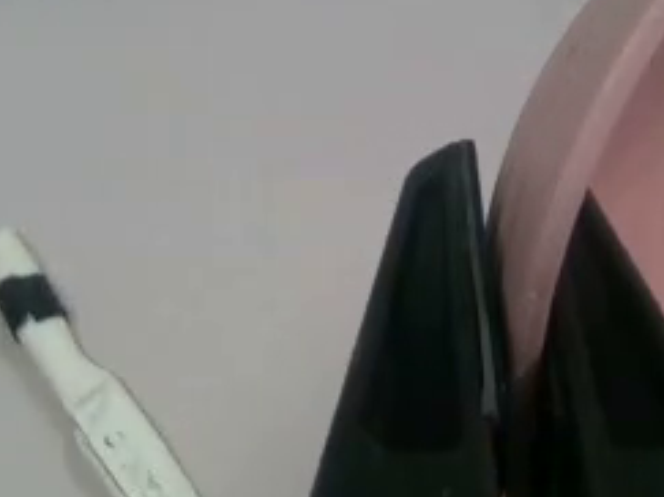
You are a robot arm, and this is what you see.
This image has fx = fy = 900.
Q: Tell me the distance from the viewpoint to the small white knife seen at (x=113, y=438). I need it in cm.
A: Approximately 36.9 centimetres.
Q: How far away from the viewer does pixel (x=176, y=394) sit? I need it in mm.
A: About 392 millimetres from the camera.
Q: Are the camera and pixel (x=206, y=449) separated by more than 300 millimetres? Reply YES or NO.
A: YES
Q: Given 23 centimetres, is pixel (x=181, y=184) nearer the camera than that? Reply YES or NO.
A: NO
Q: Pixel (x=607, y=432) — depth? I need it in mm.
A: 75 millimetres, roughly.
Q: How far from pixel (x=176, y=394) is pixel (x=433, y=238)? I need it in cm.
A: Roughly 31.3 centimetres.
